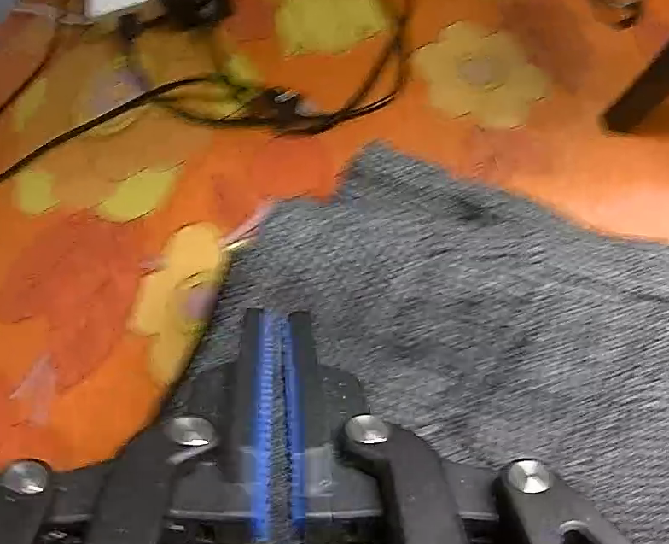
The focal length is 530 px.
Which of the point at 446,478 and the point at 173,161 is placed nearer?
the point at 446,478

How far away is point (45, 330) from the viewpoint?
195mm

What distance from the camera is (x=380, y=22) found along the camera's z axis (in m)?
0.23

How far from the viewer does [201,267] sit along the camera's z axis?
19.4cm

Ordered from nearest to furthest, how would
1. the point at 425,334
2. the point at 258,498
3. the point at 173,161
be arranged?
the point at 258,498 < the point at 425,334 < the point at 173,161

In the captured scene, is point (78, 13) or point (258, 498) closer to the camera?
point (258, 498)

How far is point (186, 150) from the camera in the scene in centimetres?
21.8

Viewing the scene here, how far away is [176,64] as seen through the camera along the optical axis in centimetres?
24.1

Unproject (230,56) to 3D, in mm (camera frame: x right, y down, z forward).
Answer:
(-49, -104, 237)

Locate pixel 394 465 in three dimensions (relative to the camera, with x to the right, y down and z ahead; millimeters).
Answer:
(9, 29, 74)

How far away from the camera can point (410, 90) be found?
0.21 meters

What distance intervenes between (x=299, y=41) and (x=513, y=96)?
0.10m

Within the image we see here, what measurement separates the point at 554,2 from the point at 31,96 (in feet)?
0.96

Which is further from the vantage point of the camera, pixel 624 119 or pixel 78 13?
pixel 78 13

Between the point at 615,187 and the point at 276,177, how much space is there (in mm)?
133

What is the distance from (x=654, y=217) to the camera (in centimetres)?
17.0

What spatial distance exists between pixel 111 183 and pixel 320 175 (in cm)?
9.6

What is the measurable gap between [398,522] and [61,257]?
197 millimetres

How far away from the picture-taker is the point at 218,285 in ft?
0.62

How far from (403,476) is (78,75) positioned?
277 mm

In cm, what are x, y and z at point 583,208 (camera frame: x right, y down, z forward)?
(9.1, -2.0, 17.7)

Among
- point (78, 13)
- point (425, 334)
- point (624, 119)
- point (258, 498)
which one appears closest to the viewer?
point (258, 498)

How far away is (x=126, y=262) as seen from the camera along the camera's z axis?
0.661 feet
